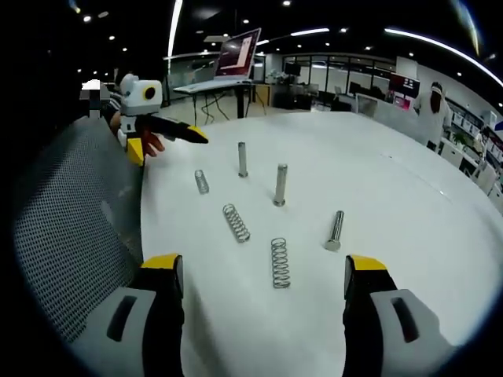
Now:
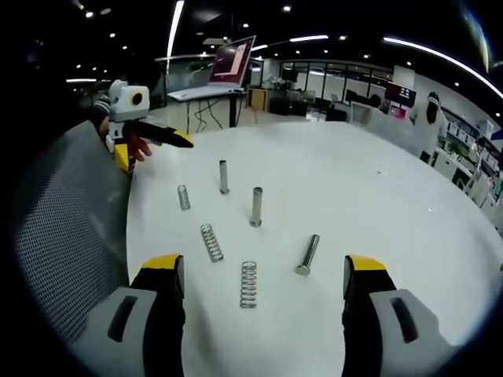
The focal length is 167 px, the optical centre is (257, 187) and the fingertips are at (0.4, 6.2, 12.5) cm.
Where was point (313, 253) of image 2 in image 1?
[340, 228]
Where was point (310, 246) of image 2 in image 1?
[336, 222]
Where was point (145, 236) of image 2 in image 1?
[160, 227]
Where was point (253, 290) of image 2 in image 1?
[285, 268]
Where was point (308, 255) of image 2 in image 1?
[336, 230]
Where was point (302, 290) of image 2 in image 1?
[333, 266]
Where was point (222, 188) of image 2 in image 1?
[241, 171]
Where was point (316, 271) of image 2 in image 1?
[344, 246]
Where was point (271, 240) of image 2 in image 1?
[297, 218]
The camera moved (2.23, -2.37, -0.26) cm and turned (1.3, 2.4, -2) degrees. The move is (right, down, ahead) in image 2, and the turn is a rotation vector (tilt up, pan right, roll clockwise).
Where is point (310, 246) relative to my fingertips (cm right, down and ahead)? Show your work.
Match in image 1: (336, 222)
Lens distortion: too large to triangulate
Depth by eye: about 19.7 cm
Right of the camera: about 6.8 cm
Down from the camera: about 7.7 cm
From the fingertips = (right, down, depth) - fingertips = (6.8, 7.7, 19.7) - (0.4, 6.2, 12.5) = (6.4, 1.5, 7.2) cm
Between the fingers? no
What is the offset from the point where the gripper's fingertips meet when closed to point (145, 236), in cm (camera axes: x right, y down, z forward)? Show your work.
Match in image 1: (160, 227)
Lens distortion: too large to triangulate
Depth by eye: about 19.7 cm
Right of the camera: about -16.6 cm
Down from the camera: about 7.3 cm
From the fingertips = (right, down, depth) - fingertips = (-16.6, 7.3, 19.7) - (0.4, 6.2, 12.5) = (-17.0, 1.1, 7.2) cm
Between the fingers? no
